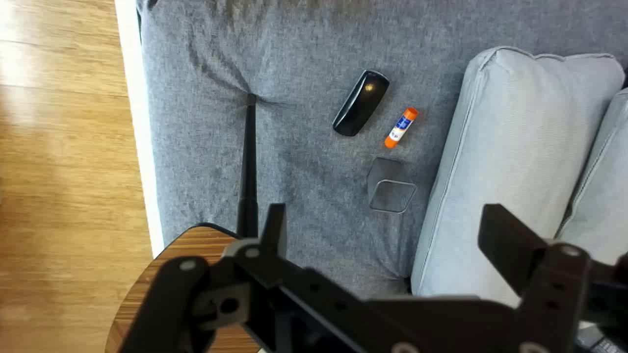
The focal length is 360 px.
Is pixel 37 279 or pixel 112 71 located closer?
pixel 112 71

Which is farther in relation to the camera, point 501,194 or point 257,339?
point 501,194

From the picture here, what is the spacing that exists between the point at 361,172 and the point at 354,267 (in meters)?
0.301

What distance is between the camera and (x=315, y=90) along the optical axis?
2.513ft

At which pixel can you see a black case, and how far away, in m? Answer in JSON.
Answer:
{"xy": [362, 103], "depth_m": 0.764}

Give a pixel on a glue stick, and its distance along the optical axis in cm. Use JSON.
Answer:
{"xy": [401, 127], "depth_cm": 80.1}

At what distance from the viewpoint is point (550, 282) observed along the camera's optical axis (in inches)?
3.66

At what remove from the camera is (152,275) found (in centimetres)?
38.1

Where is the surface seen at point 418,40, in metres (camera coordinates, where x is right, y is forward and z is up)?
(0.209, 0.741, 0.284)

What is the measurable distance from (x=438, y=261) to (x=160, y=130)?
2.326 feet

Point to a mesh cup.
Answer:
[391, 186]

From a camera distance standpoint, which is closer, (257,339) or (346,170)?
(257,339)

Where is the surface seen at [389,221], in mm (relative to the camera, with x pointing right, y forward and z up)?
(194, 960, -114)

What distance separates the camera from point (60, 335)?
163.4 centimetres

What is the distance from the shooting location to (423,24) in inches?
28.76

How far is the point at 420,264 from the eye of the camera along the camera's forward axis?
929mm

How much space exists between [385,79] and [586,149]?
0.426 m

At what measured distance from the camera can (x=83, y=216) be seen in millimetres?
1360

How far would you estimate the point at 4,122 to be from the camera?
1187 mm

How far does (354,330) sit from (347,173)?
828 mm
